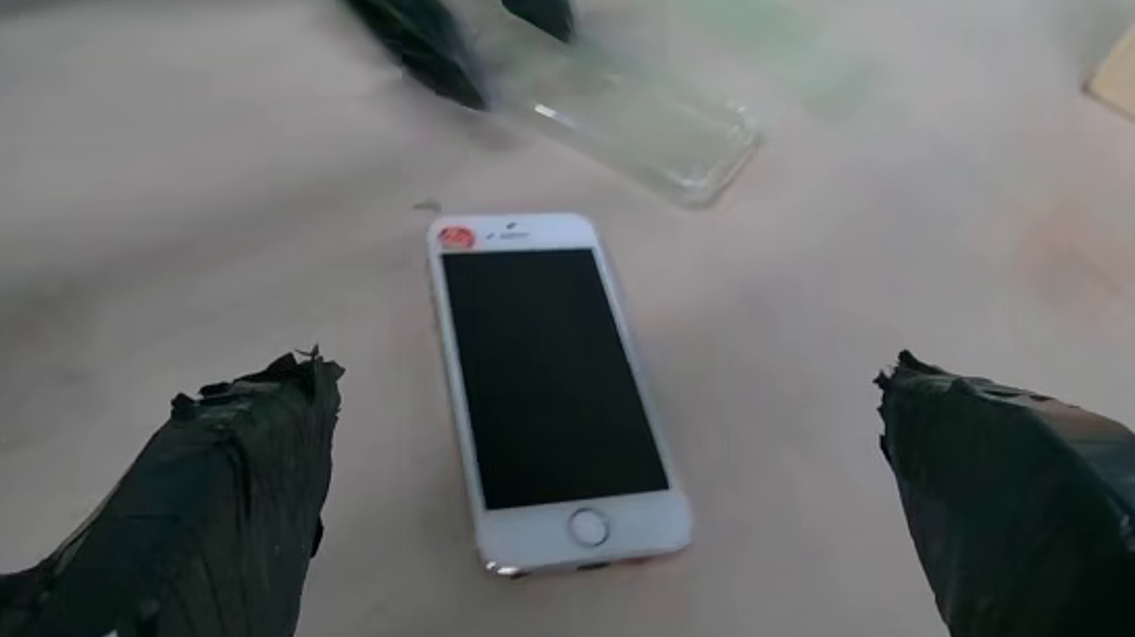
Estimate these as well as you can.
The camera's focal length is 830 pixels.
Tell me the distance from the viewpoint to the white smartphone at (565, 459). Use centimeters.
21.1 cm

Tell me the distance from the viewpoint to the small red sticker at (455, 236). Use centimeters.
25.8 cm

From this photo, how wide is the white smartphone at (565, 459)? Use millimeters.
55 mm

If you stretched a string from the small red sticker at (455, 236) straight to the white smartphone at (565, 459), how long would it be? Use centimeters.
8.4 cm

